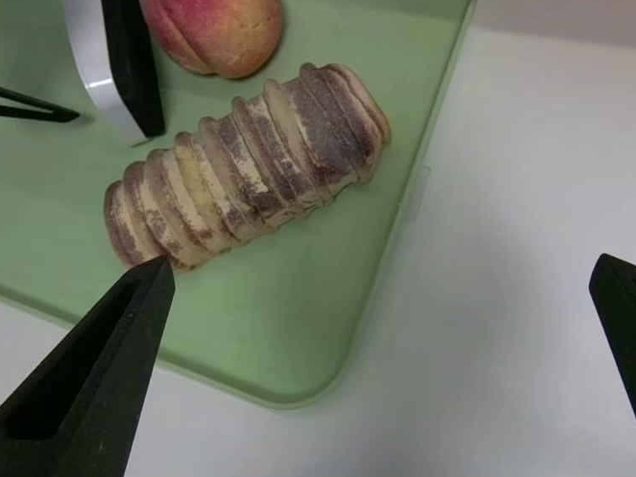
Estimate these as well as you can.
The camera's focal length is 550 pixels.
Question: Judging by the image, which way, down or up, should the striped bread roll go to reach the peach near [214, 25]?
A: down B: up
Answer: B

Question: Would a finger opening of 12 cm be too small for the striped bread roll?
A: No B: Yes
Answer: A

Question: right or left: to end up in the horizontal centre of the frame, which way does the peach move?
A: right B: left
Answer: A

